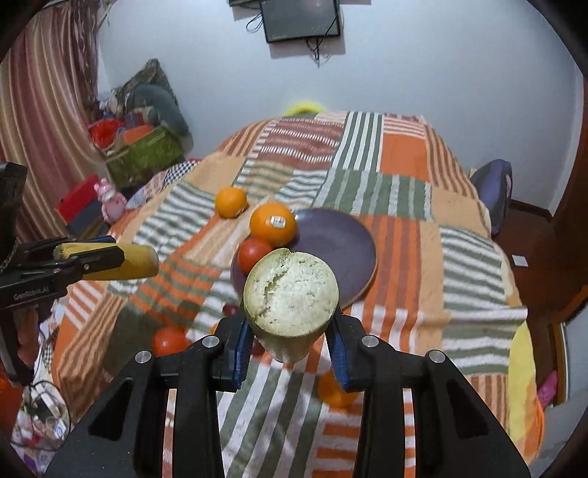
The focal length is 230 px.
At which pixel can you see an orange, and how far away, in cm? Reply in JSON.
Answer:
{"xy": [332, 391], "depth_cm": 15.9}

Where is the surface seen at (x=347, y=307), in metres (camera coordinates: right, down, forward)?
(0.064, 0.068, 0.230)

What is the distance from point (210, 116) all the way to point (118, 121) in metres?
0.746

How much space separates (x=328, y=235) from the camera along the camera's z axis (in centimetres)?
32.6

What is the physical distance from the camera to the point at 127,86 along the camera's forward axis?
1.030 meters

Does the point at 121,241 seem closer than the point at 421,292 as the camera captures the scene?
No

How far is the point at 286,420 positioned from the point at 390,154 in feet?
1.715

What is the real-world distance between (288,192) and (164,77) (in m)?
1.533

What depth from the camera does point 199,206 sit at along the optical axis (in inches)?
17.63

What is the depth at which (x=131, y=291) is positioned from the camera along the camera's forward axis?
29.8 centimetres

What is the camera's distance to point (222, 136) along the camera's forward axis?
143.3cm

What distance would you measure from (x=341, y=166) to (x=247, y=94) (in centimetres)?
109.7

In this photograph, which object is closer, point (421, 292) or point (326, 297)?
point (326, 297)

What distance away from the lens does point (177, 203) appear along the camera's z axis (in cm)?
44.2

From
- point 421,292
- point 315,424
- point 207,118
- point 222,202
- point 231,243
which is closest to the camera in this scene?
point 315,424

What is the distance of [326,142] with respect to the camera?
1.686 feet

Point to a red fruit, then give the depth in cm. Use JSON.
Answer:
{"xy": [169, 340], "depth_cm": 20.4}

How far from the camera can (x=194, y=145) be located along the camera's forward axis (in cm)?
152.7

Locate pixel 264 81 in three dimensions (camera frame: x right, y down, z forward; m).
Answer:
(-0.136, -0.958, 1.090)
